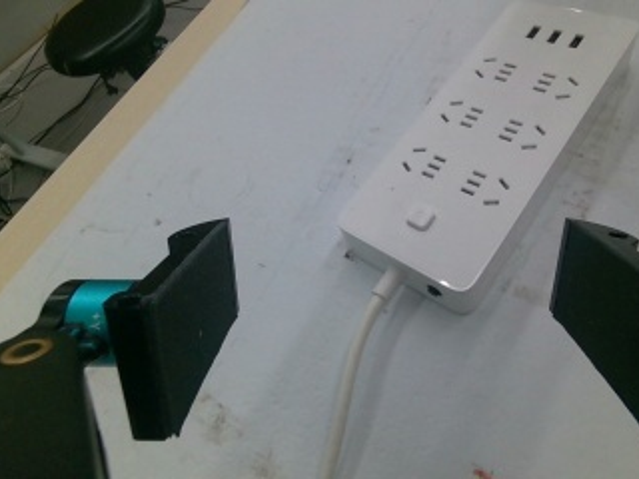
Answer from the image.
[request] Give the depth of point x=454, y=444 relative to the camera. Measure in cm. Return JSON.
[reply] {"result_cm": 19.6}
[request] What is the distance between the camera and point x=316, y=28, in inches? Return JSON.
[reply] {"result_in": 15.7}
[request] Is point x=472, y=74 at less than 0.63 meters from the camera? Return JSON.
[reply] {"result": true}
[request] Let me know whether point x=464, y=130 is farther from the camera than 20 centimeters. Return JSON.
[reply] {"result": true}
